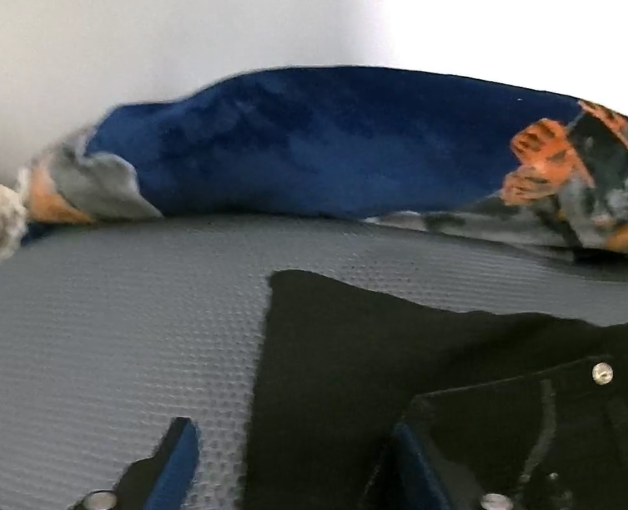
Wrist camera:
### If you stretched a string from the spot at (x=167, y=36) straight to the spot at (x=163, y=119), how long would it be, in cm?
Looks like 10.5 centimetres.

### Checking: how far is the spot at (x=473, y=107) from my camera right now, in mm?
Roughly 230 millimetres.

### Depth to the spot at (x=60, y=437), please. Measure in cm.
The depth is 13.7 centimetres.

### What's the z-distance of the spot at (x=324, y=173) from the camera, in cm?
It's 24.8 centimetres away.

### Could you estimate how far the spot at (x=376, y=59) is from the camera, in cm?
Maybe 29.1 centimetres.

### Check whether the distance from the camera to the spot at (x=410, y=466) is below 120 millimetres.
yes

